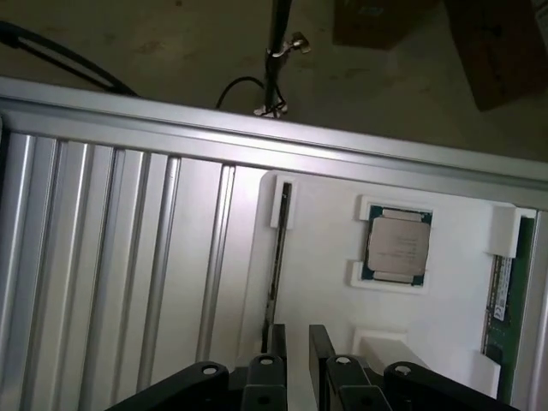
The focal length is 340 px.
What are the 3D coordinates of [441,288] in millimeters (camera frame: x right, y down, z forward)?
(123, 58, 246)

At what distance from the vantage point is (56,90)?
235mm

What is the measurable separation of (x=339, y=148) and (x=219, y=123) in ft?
0.29

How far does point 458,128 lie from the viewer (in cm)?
113.0

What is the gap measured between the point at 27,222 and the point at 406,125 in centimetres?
111.0

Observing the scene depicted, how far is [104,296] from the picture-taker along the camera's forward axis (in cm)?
23.8

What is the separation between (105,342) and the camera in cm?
23.8

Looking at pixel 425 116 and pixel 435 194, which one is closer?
pixel 435 194

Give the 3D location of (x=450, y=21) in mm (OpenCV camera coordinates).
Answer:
(606, -641, 1137)

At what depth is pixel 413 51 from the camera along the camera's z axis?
112.9 cm

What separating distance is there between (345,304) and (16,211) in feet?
0.79

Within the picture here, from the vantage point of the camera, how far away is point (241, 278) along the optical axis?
9.58 inches

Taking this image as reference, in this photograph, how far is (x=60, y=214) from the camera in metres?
0.24

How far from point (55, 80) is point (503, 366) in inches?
49.89

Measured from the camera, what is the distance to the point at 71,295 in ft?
0.78

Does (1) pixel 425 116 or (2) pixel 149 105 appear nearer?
(2) pixel 149 105

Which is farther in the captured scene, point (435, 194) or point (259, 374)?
point (435, 194)

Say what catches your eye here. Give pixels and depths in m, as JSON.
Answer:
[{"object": "ram", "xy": [277, 257], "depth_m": 0.226}, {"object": "white tray", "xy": [317, 274], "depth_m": 0.240}, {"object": "green board", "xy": [505, 291], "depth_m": 0.234}, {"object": "ribbed metal panel", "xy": [112, 257], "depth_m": 0.238}]
